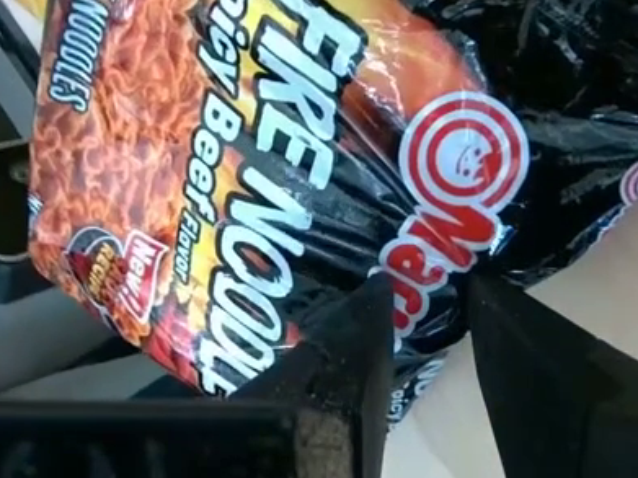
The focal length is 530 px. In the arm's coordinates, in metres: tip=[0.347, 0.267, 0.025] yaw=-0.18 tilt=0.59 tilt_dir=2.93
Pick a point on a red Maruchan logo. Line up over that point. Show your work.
Red Maruchan logo: pixel (462, 168)
Where the gripper would land: (430, 291)
Offset right in the image ≈ 0.006 m
Offset up in the image ≈ 0.028 m
Image right, in the arm's axes = (cos(yaw), sin(yaw)) = (cos(-0.18), sin(-0.18)) = (0.984, -0.179)
Image up, in the arm's axes = (-sin(yaw), cos(yaw)) = (0.179, 0.984)
Move = offset right * image right + offset up * image up = 0.006 * (0.984, -0.179) + 0.028 * (0.179, 0.984) = (0.011, 0.026) m
Goal = tip + move = (0.347, 0.267) + (0.011, 0.026) = (0.358, 0.293) m
Distance to move = sqrt(0.011^2 + 0.026^2) = 0.028 m
Lined up before moving (within 0.02 m)? 0.028 >= 0.02, so no
